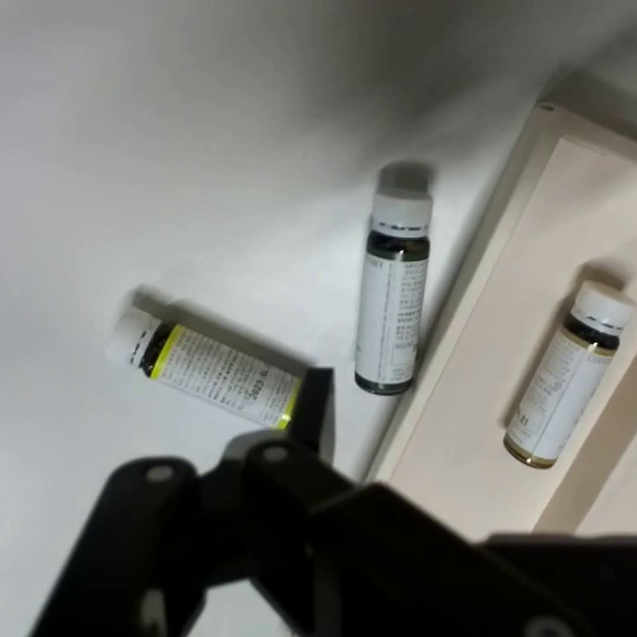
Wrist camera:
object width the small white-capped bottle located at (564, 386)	1.0 inches
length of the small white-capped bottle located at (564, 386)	3.1 inches
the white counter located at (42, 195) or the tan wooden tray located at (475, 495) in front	the white counter
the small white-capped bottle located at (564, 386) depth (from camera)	10.0 inches
